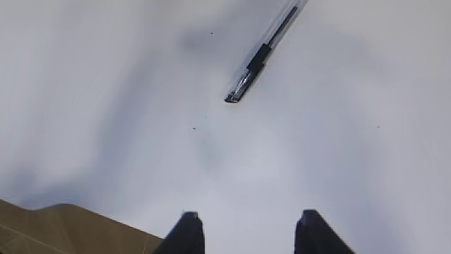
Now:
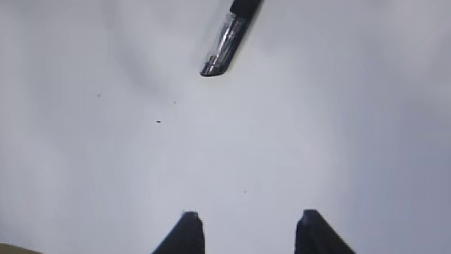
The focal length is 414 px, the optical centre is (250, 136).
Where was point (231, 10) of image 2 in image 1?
[247, 67]
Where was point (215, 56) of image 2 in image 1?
[234, 91]
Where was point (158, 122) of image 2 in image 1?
[193, 128]
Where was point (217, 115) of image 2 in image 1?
[229, 127]
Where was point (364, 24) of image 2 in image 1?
[317, 83]
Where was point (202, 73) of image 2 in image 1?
[225, 100]
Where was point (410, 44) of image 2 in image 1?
[341, 96]
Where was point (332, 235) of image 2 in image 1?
on the gripper
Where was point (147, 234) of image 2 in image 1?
[169, 203]
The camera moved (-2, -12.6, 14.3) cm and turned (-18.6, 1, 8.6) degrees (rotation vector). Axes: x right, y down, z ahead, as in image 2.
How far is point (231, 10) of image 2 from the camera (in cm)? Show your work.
In image 1: (247, 67)
Lens distortion: small
With the camera's turn undone = (247, 67) rotated by (18.6, -1, -8.6) degrees = (217, -82)
Shift in y = -82 - 10 = -92 px
Pixels from centre = -82 - 136 = -218 px
Depth = (focal length * move down - pixels from centre * move ahead) / shift = (414 * (-12.6) - (-218) * 14.3) / (-92) = (-5216.4 - (-3117.4)) / (-92) = -2099 / (-92) = 22.8 cm
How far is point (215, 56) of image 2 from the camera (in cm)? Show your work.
In image 1: (234, 91)
Lens distortion: small
With the camera's turn undone = (234, 91) rotated by (18.6, -1, -8.6) degrees = (207, -51)
Shift in y = -51 - 56 = -107 px
Pixels from centre = -51 - 136 = -187 px
Depth = (focal length * move down - pixels from centre * move ahead) / shift = (414 * (-12.6) - (-187) * 14.3) / (-107) = (-5216.4 - (-2674.1)) / (-107) = -2542.3 / (-107) = 23.8 cm
